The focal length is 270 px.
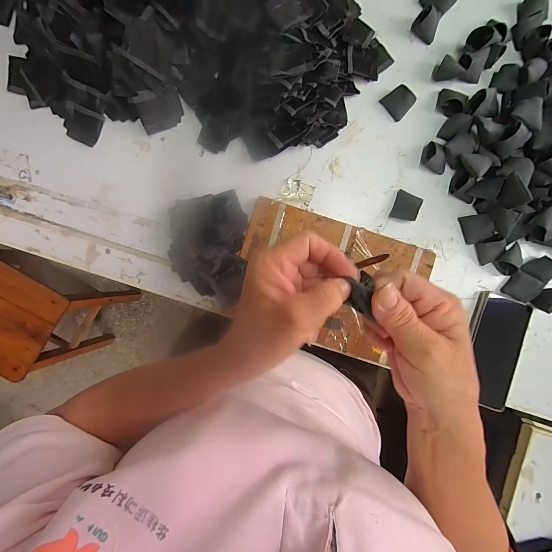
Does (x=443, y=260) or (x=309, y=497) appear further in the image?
(x=443, y=260)

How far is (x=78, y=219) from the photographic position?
1.331 feet

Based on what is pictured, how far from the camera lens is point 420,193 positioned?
41.0 centimetres

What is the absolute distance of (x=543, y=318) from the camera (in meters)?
0.410

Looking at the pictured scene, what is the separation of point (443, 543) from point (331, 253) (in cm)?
20.8

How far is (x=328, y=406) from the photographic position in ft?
1.089

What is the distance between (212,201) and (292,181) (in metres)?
0.123

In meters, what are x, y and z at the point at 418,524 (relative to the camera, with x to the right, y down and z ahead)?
(0.098, 0.171, 0.189)

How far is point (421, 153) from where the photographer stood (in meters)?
0.416

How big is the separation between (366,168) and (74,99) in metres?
0.441

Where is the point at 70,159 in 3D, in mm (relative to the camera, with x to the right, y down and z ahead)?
(-305, -173, 405)

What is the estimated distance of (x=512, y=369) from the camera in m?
0.401

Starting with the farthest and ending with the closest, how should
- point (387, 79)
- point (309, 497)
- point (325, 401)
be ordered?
1. point (387, 79)
2. point (325, 401)
3. point (309, 497)

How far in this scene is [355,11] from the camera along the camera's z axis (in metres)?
0.406

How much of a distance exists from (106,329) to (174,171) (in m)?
1.032

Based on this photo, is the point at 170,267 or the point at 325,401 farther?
the point at 170,267

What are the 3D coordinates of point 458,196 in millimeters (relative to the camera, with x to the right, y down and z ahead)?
(271, -119, 406)

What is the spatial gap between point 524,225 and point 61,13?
26.61 inches

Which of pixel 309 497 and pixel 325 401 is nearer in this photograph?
pixel 309 497

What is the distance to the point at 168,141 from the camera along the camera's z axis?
41.1 centimetres

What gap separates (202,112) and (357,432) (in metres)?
0.482

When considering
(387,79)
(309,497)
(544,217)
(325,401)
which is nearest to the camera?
(309,497)

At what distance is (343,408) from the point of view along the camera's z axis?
0.349 metres
